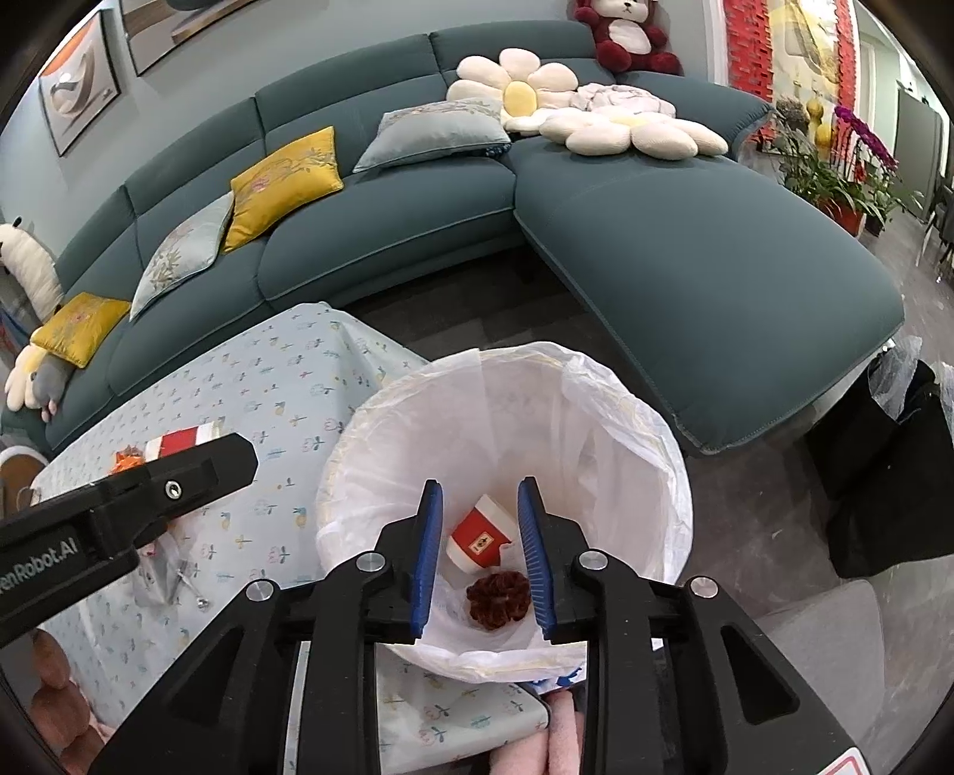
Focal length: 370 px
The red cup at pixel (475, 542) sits 414 millimetres from the camera.
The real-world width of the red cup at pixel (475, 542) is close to 61 millimetres.
